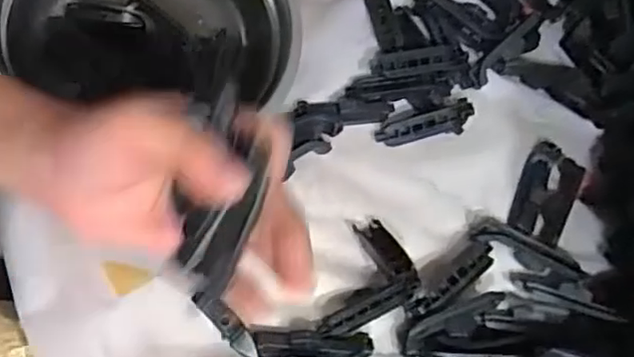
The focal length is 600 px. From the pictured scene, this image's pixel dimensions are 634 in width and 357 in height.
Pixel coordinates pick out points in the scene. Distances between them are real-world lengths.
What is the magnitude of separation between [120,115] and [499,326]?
0.289m

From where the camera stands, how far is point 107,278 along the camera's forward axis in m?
0.356

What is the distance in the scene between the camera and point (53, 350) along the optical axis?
35.3 centimetres

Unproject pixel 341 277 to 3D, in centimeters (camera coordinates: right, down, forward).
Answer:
(1.3, 6.5, 41.3)

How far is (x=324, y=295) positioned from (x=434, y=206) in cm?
10.7

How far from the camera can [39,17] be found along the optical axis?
0.401m

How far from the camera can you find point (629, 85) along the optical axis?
1.650 ft

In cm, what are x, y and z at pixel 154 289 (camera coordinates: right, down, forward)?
(-10.0, 6.8, 36.1)

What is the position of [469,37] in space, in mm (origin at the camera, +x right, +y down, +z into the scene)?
(116, -112, 508)

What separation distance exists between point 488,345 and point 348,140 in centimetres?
15.9

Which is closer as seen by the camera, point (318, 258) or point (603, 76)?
point (318, 258)

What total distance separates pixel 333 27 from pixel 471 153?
0.461ft

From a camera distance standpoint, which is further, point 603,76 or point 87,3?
point 603,76

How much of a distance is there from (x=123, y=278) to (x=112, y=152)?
0.458ft

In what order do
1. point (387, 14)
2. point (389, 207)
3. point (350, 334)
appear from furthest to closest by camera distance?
point (387, 14)
point (389, 207)
point (350, 334)

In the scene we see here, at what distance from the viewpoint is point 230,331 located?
0.374 meters

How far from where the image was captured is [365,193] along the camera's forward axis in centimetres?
44.5

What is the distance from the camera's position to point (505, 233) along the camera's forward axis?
0.448m

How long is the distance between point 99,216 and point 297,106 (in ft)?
0.657

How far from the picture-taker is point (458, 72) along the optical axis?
0.483 metres

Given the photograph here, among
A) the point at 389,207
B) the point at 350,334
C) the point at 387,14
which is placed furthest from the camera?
the point at 387,14

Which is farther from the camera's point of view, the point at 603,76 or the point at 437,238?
the point at 603,76

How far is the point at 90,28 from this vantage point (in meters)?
0.398
